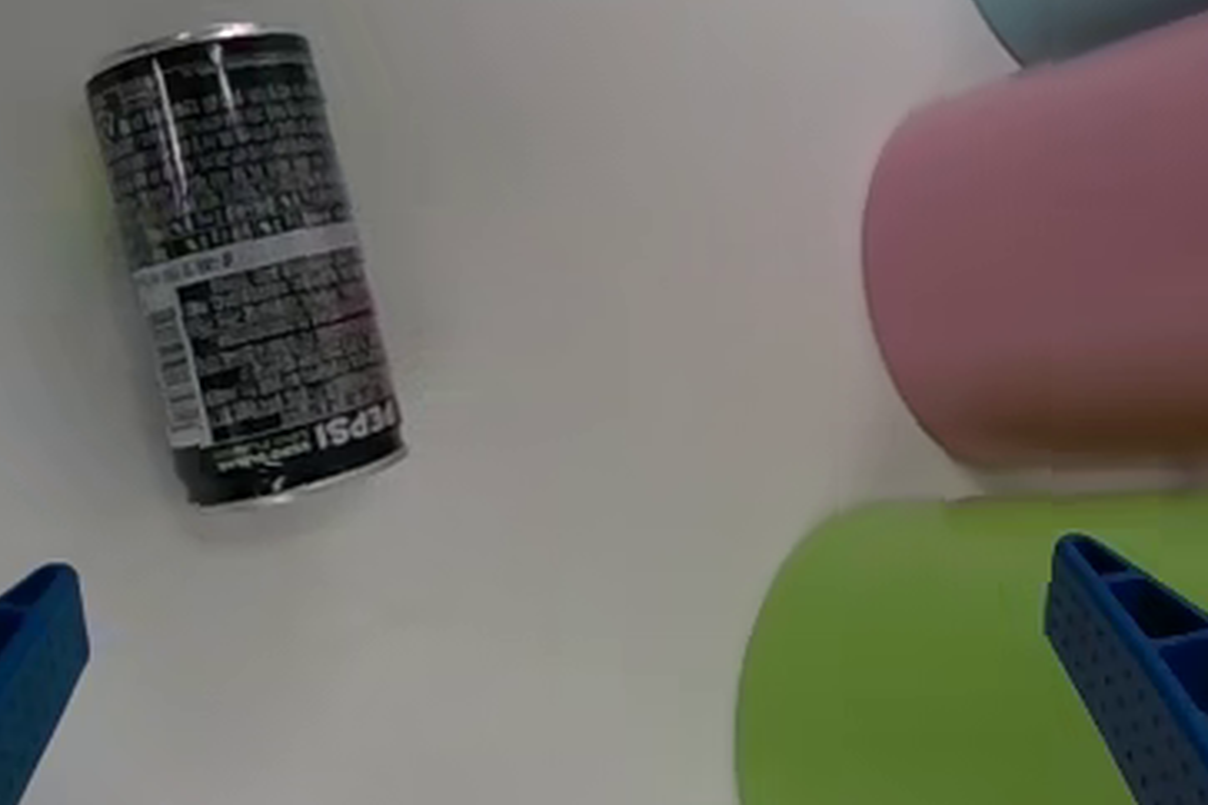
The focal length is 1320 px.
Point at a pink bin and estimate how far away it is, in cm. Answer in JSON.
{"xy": [1196, 234], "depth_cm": 38.2}
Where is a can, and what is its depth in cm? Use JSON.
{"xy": [237, 227], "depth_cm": 28.6}
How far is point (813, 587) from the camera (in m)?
0.410
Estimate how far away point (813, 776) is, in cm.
37.7
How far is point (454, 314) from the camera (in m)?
0.370
